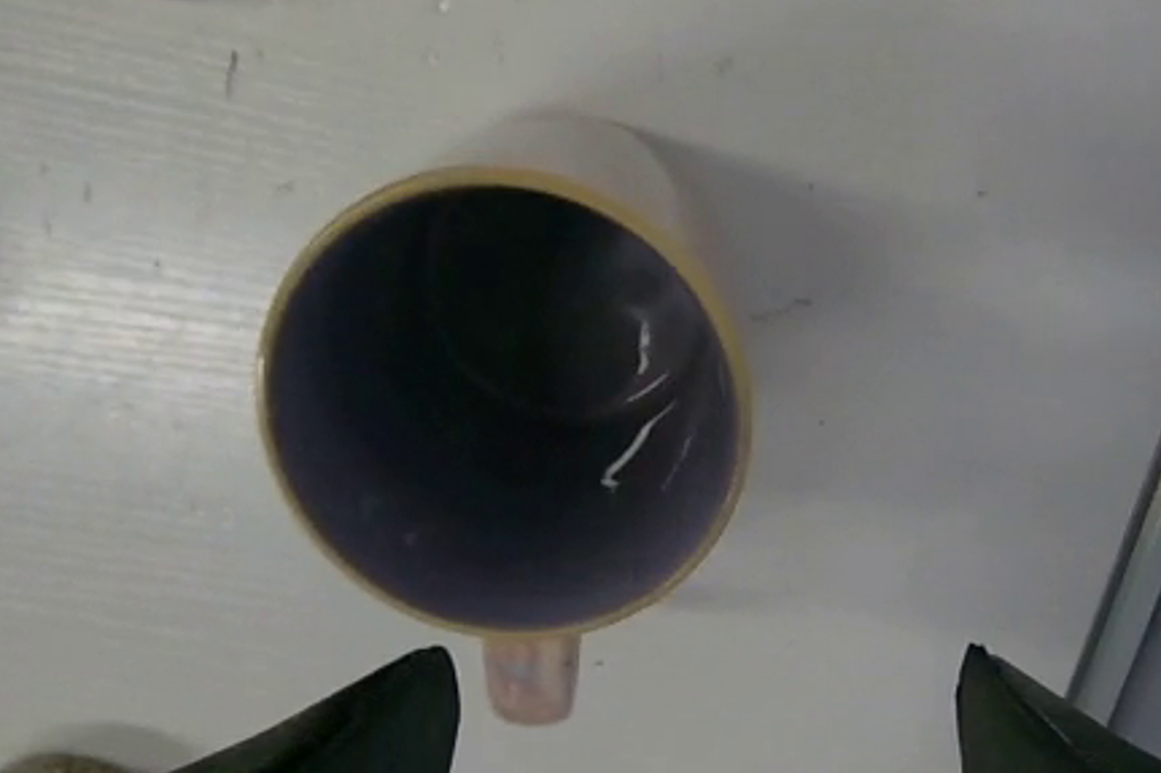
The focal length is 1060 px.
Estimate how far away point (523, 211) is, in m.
0.273
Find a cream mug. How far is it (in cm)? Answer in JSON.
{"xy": [507, 378], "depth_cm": 29.0}
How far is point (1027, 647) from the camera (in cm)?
34.5
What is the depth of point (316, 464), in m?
0.189
